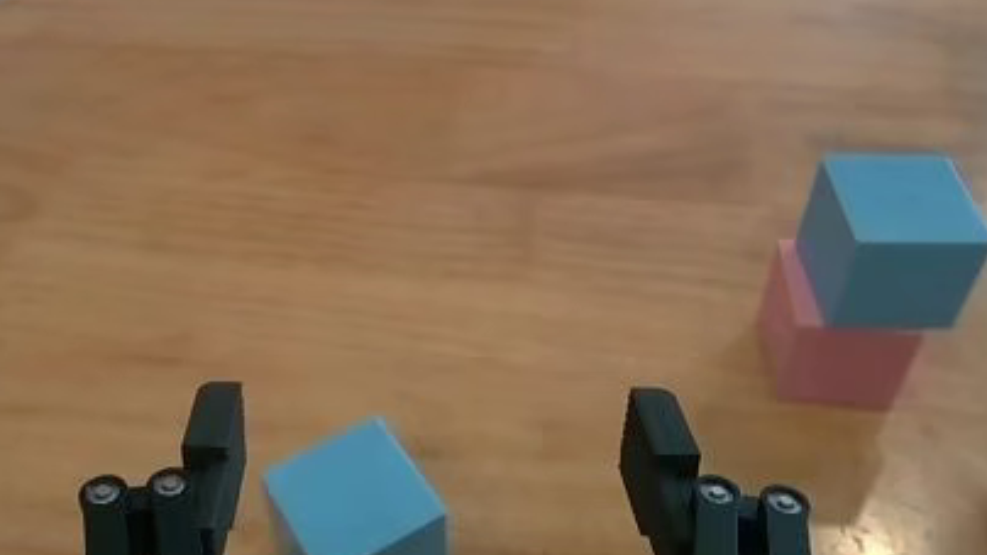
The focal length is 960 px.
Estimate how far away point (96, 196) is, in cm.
33.6
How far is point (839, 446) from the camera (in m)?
0.239
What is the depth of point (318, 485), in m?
0.205
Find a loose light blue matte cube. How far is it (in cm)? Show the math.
Pixel: (355, 504)
Endpoints: (282, 540), (437, 496)
Size in the image = sqrt((437 - 282)**2 + (540 - 496)**2) = 161 px
True size ~ 3.4 cm
Distance = focal length * true size / size in the image = 960 * 3.4 / 161 = 20.3 cm
